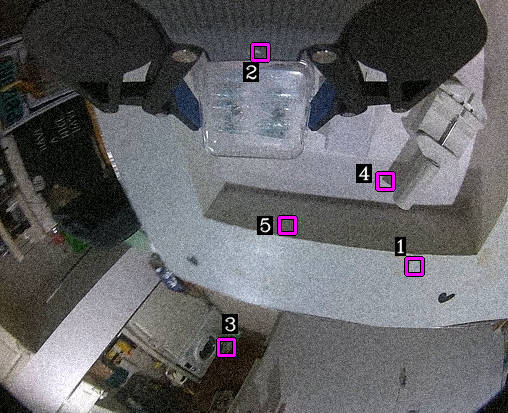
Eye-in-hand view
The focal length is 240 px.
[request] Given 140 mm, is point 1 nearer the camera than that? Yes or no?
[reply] No.
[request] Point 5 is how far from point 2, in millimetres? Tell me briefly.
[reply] 168 mm
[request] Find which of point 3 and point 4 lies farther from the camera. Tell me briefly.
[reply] Point 3 is the farther one.
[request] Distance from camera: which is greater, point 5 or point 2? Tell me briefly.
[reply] Point 5 is more distant.
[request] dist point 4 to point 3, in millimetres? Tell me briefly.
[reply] 3052 mm
